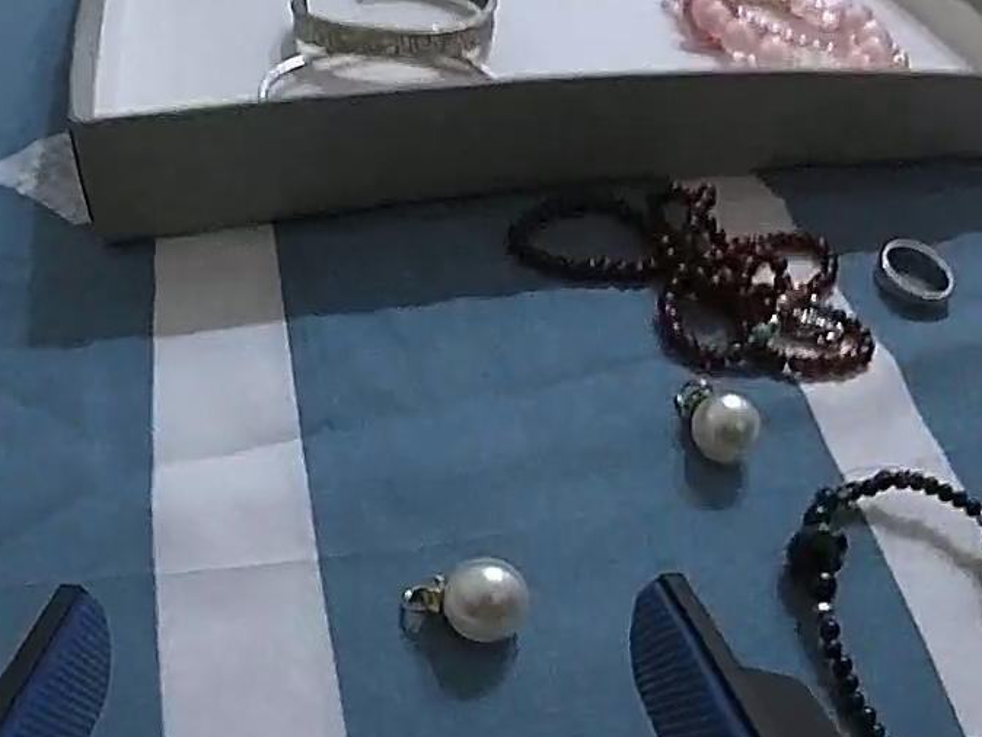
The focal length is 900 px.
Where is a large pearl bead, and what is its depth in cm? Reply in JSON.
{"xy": [484, 596], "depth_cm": 13.2}
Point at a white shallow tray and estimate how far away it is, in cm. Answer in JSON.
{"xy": [596, 89], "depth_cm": 19.3}
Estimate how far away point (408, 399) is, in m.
0.17
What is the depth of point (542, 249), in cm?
20.0
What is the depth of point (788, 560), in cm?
14.4
